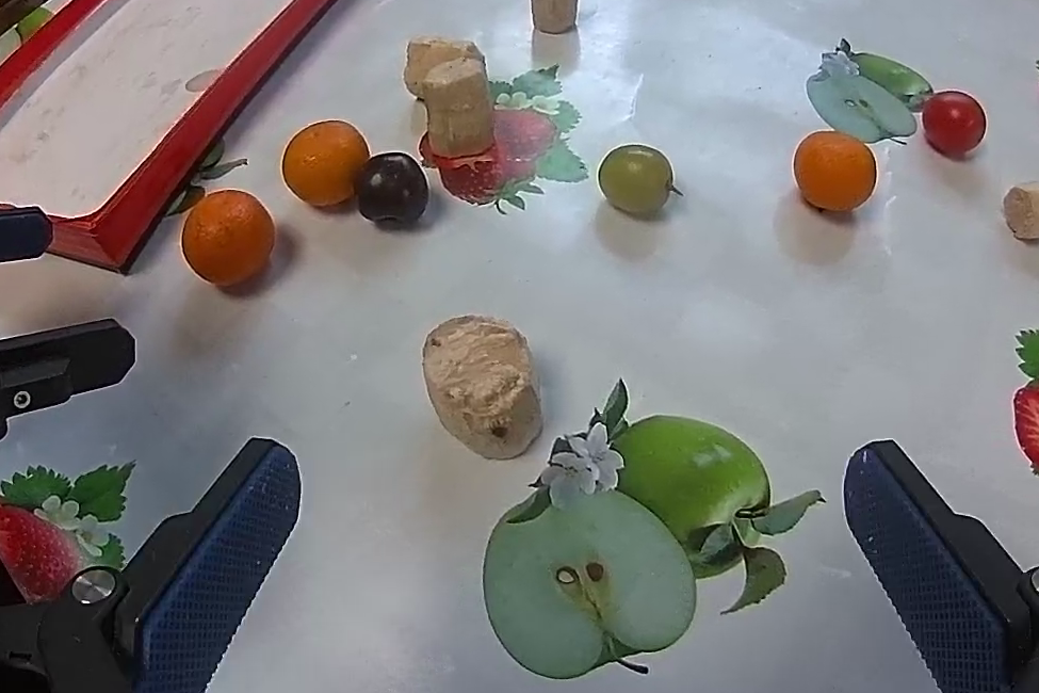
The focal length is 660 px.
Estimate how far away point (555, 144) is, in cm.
28.0
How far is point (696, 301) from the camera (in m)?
0.228
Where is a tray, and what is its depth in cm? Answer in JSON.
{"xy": [93, 125], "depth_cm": 29.2}
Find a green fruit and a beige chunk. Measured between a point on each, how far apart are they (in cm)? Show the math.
Green fruit: at (590, 582), depth: about 16.7 cm
Beige chunk: at (477, 370), depth: about 18.0 cm
Gap in the image plane: about 6.7 cm
Depth gap = 18.0 - 16.7 = 1.3 cm
Straight-line distance = sqrt(gap in the image plane^2 + depth gap^2) = sqrt(6.7^2 + 1.3^2) = 6.8 cm
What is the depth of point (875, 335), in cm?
21.8
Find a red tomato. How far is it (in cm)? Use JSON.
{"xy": [952, 115], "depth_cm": 26.9}
